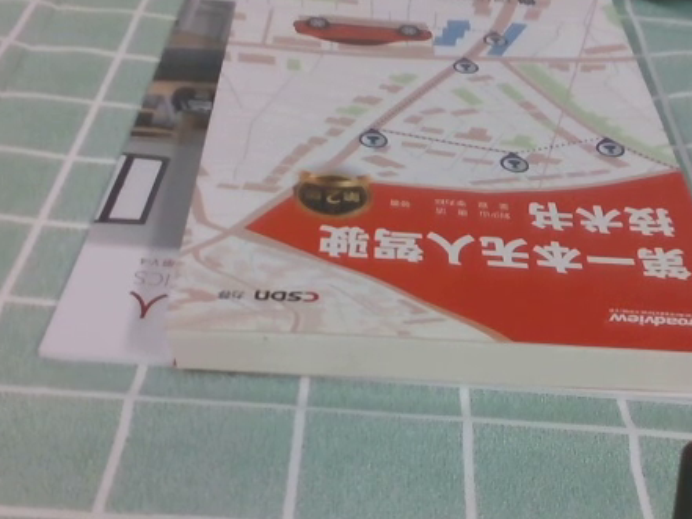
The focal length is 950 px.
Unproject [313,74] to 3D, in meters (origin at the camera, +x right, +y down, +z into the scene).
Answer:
(-0.014, -0.078, 0.409)

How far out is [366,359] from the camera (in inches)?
11.52

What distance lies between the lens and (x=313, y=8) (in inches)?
18.02

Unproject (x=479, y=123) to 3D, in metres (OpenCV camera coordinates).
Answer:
(0.054, -0.055, 0.385)

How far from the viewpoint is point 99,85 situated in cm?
43.1

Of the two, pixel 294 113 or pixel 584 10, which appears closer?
pixel 294 113

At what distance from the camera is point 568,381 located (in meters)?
0.297

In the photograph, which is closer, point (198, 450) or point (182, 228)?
point (198, 450)

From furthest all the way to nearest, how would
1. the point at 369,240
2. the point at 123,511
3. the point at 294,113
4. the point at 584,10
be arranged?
the point at 584,10, the point at 294,113, the point at 369,240, the point at 123,511

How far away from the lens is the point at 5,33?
0.463m

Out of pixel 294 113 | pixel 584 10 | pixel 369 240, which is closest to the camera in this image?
pixel 369 240

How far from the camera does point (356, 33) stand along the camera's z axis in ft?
1.444

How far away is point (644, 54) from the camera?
0.481 metres

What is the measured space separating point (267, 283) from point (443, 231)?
0.066 m

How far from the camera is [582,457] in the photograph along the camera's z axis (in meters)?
0.277

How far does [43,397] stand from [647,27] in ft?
1.217

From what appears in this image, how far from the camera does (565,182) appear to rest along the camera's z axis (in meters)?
0.356

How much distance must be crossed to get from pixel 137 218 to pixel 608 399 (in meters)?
0.179

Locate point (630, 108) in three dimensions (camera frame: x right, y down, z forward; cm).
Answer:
(12.0, -6.4, 40.2)

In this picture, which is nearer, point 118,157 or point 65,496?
point 65,496

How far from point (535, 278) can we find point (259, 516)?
121 mm

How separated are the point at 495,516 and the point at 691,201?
15.8 cm

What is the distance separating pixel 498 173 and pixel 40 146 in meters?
0.182
